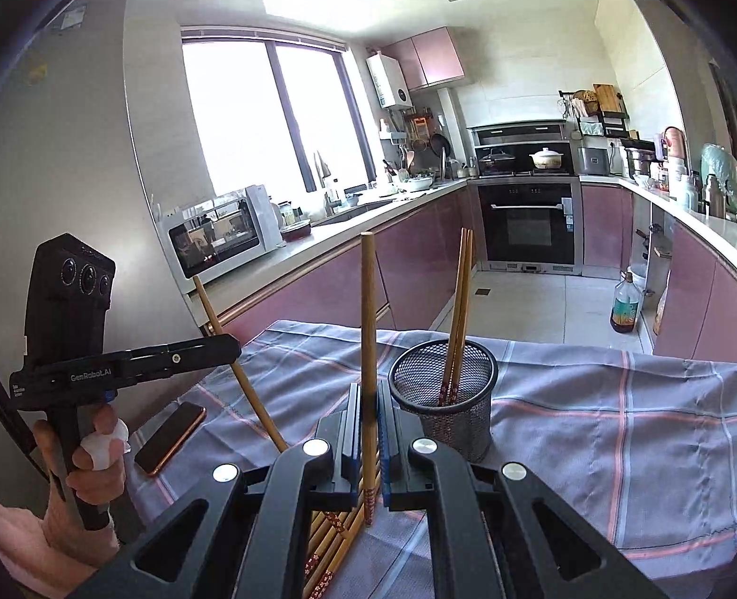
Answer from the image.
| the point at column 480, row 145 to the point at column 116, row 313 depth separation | 1.878 m |
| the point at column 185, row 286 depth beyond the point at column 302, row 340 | 0.256 m |
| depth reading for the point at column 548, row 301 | 1.712 m |
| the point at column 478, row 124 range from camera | 2.233 m |
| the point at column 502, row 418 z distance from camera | 0.264 m |
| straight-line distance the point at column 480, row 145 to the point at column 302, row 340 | 2.578 m |
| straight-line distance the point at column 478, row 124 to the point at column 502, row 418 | 2.807 m |
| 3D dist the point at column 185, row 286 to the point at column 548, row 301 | 2.022 m |
